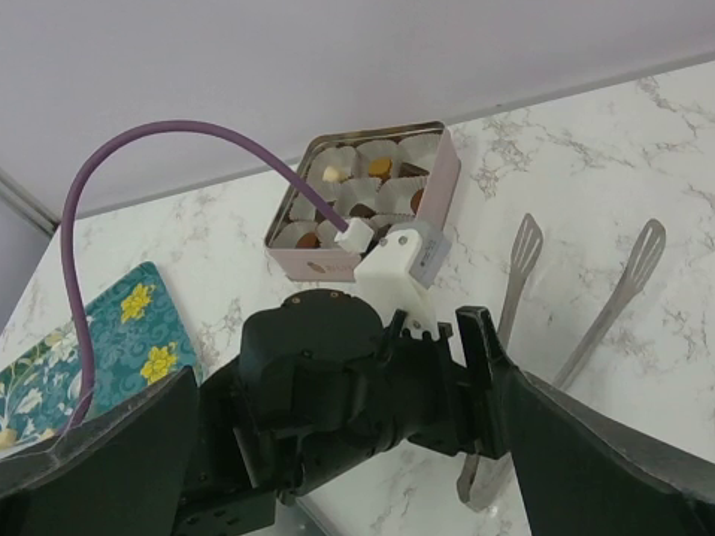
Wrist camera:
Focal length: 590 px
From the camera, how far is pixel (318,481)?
0.324 m

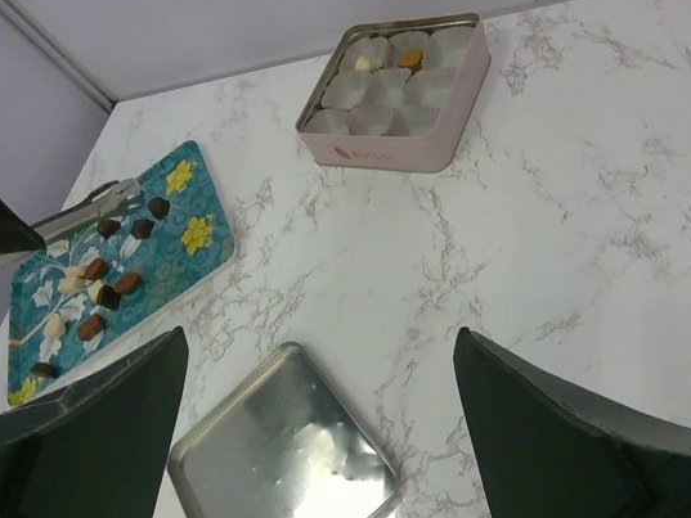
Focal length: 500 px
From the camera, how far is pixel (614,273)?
0.422 m

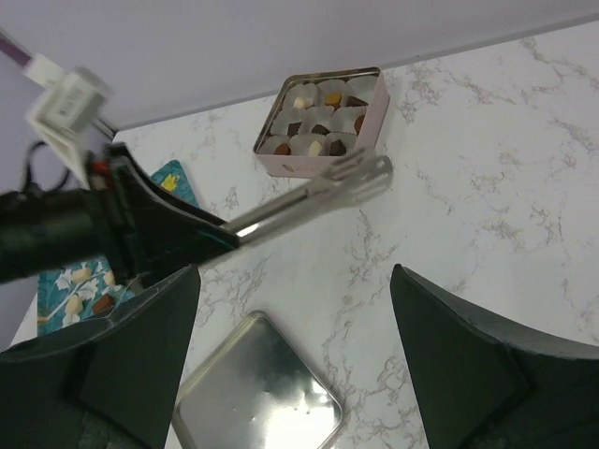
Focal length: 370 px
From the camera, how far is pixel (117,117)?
0.937 m

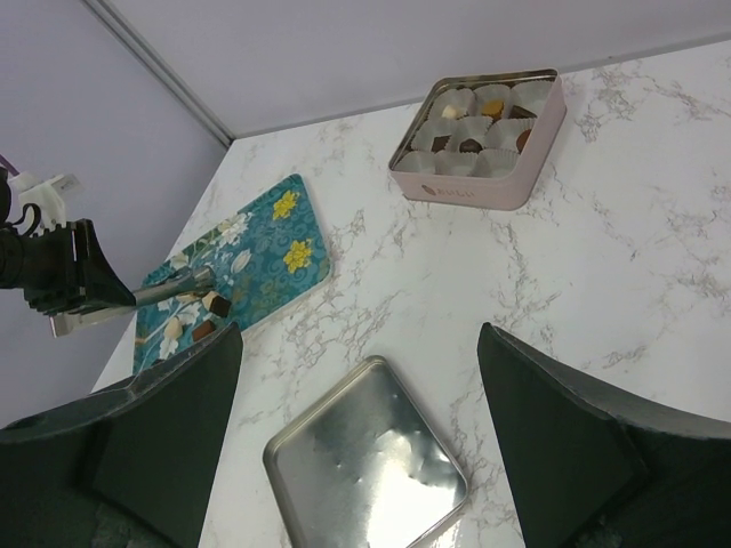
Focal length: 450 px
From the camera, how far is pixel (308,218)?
0.712 m

